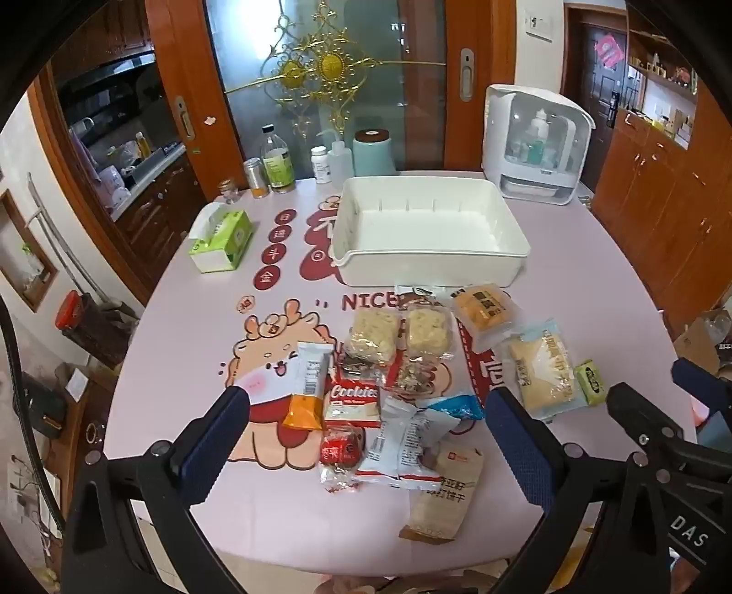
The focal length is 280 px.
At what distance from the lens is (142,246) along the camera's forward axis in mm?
1124

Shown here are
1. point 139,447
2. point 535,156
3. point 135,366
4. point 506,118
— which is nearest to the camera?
point 139,447

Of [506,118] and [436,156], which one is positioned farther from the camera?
[436,156]

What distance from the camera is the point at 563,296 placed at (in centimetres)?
42.2

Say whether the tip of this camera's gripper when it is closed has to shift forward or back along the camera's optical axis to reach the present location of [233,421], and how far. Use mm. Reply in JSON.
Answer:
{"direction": "back", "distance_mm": 41}

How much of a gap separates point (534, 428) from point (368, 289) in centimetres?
40.3

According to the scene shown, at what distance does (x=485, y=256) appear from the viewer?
0.383m

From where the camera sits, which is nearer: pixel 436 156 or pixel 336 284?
pixel 336 284

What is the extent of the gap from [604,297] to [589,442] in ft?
0.991

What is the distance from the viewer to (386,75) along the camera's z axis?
54.0 centimetres

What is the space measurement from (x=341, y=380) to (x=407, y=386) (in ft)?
0.286

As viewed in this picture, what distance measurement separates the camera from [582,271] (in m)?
0.455

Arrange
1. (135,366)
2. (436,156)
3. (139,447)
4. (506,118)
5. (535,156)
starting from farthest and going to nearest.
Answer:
(436,156)
(535,156)
(506,118)
(135,366)
(139,447)

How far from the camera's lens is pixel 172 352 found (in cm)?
42.1

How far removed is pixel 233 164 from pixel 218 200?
0.400 feet

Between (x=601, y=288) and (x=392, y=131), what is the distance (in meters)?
0.668

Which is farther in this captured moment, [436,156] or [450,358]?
[436,156]

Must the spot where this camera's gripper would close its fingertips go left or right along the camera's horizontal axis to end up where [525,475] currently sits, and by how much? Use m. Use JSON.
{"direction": "right", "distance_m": 0.051}

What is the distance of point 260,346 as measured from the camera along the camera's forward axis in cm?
41.6

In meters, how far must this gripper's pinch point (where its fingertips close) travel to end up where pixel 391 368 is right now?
0.217

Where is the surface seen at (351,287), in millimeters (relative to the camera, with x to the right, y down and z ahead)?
(-21, -37, 473)

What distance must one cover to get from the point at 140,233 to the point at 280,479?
1.485m

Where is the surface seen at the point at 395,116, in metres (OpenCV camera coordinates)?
(0.089, -0.535, 0.644)

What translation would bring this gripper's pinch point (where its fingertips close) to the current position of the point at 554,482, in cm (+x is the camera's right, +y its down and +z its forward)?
(5.2, 1.2, -7.8)

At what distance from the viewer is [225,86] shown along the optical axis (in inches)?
20.18

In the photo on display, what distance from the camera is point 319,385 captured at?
1.160 ft

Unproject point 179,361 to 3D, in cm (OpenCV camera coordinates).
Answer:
(-32.0, 9.0, 40.7)
